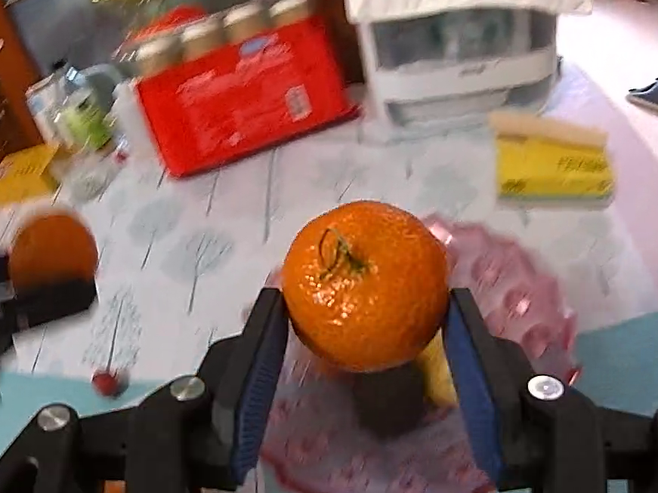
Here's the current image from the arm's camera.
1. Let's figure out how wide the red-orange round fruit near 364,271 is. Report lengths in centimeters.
about 4.1 centimeters
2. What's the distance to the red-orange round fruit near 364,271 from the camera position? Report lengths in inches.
about 4.1 inches
